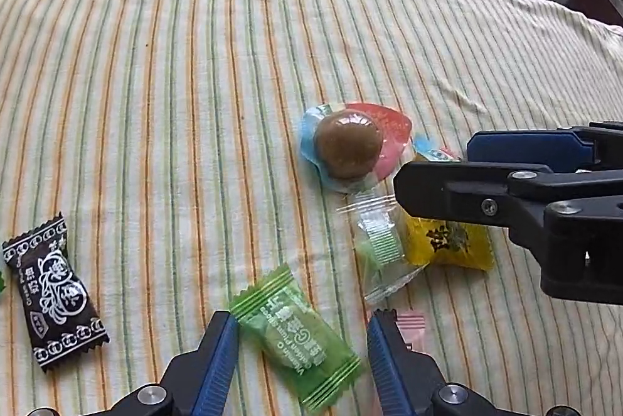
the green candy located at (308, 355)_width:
22 millimeters.
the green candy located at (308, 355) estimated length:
47 millimeters.
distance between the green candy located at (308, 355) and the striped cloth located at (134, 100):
120 millimeters.
